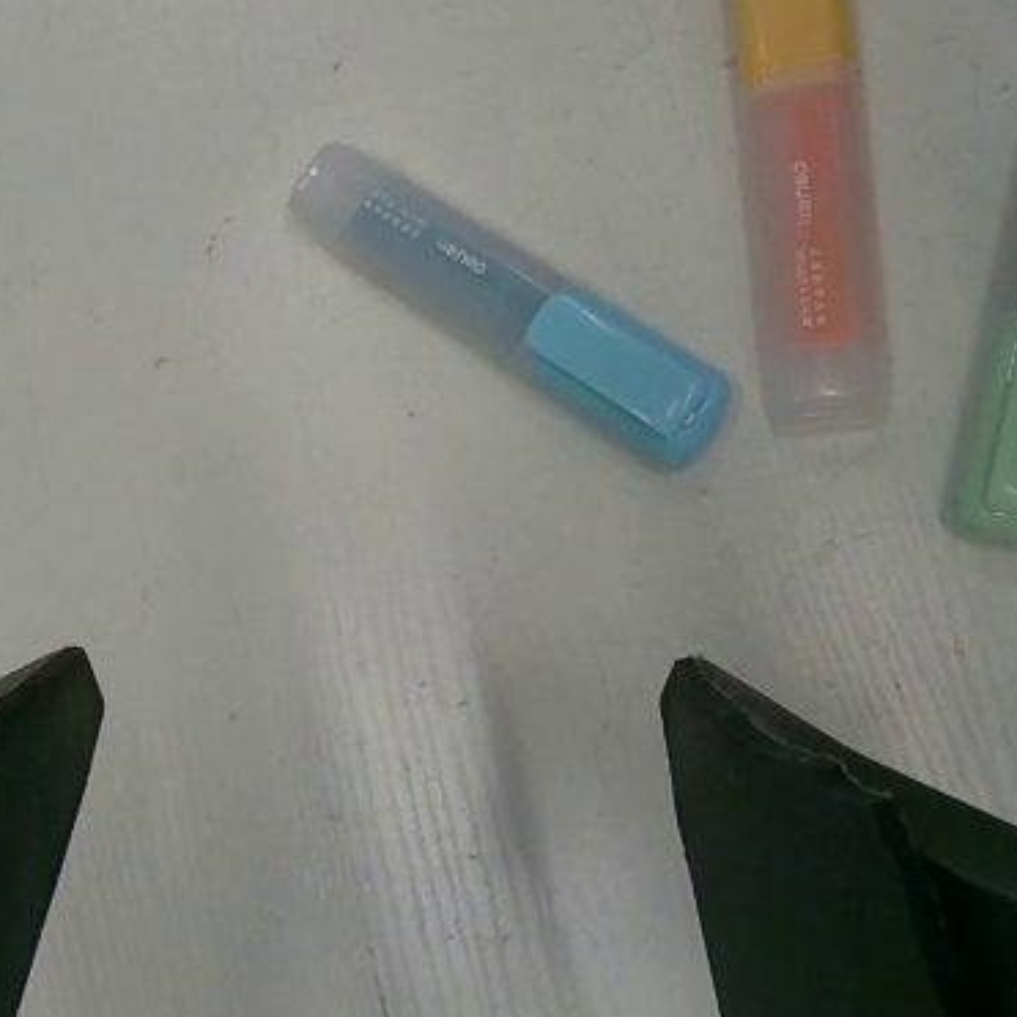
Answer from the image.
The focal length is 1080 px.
Which horizontal direction in the frame leads the orange highlighter located at <804, 165> to the blue highlighter located at <519, 302>? Answer: Left
Given a maximum jaw aperture of 5 cm, is the blue highlighter located at <519, 302> narrow enough to be grasped between the jaws? (Y/N) Answer: Y
